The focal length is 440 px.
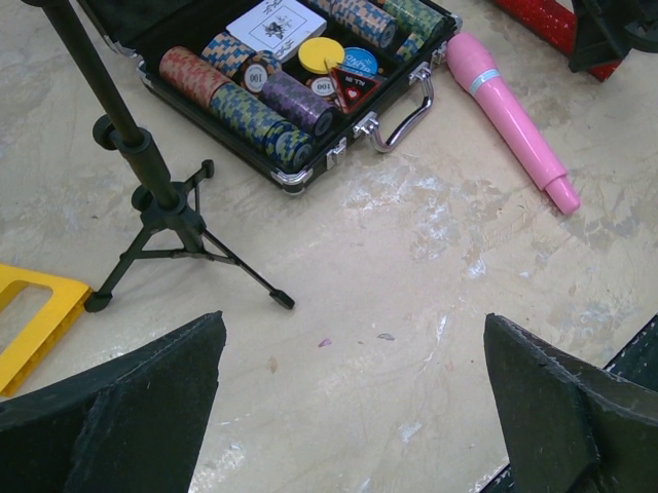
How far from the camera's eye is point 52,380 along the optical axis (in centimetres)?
36.3

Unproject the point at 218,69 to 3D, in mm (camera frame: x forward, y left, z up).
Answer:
(463, 110, 180)

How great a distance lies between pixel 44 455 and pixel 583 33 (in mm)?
537

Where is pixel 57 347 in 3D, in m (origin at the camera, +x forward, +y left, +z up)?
(0.373, 0.214, -0.081)

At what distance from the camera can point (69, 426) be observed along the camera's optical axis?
0.076 meters

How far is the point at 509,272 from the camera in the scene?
40.8 cm

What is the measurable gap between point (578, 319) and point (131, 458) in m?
0.405

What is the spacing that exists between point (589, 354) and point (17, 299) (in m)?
0.493

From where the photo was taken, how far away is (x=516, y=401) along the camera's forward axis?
4.33 inches

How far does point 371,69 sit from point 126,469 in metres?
0.470

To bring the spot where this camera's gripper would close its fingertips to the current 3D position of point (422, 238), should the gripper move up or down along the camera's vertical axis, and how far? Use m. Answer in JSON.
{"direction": "up", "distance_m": 0.033}

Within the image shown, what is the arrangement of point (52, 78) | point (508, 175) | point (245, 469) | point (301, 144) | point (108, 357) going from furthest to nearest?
1. point (52, 78)
2. point (508, 175)
3. point (301, 144)
4. point (108, 357)
5. point (245, 469)

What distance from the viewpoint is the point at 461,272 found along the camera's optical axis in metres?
0.407

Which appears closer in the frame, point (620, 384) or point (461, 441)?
point (620, 384)

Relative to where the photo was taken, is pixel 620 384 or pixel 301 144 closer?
pixel 620 384

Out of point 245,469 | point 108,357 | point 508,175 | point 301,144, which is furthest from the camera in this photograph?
point 508,175

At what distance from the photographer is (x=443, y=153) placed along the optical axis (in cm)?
46.4

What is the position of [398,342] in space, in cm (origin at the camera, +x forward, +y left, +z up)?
(37.9, -6.1, -8.3)

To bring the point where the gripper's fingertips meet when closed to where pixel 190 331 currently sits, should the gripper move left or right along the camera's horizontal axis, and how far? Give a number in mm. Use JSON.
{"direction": "left", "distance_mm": 47}

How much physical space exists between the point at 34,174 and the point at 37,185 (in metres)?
0.013

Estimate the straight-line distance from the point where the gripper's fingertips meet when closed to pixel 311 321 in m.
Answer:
0.242

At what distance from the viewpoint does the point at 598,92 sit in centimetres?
51.0

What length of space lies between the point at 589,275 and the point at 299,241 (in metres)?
0.285

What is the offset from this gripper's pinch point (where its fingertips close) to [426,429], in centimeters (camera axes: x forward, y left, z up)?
(20.2, -7.0, -12.4)

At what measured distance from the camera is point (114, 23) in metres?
0.440

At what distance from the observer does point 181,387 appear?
0.387 feet

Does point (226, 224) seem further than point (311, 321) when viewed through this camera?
Yes
